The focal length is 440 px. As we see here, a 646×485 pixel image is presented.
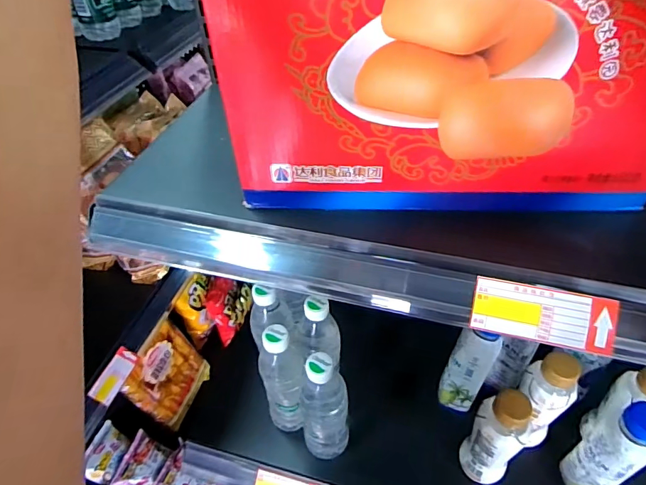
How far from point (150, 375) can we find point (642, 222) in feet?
3.732

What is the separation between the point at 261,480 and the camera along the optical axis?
0.617 metres

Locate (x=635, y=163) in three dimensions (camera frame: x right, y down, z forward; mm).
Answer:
(235, -59, 327)

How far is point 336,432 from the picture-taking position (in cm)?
56.8

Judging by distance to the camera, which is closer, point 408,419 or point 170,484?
point 408,419

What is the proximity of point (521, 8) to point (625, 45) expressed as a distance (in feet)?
0.237

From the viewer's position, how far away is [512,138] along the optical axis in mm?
316

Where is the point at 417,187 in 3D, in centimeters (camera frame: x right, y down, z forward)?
(7.6, -4.4, 35.2)

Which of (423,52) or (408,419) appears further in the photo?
(408,419)

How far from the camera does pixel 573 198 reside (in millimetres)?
360

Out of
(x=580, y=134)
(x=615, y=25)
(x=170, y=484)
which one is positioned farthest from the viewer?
(x=170, y=484)

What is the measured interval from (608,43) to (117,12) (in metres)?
0.713

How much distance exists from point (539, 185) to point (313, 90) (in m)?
0.191

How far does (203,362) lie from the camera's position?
1.344 meters

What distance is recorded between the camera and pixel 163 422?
1.169m

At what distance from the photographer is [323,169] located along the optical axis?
34.6cm

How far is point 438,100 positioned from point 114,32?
0.632 m

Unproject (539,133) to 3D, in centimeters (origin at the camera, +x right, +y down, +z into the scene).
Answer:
(15.5, -7.8, 31.2)

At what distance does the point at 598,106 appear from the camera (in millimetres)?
295

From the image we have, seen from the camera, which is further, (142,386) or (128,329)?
(142,386)

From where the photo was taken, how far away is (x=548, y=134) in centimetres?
31.2

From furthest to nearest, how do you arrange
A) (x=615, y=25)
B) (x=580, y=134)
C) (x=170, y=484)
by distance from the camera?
1. (x=170, y=484)
2. (x=580, y=134)
3. (x=615, y=25)
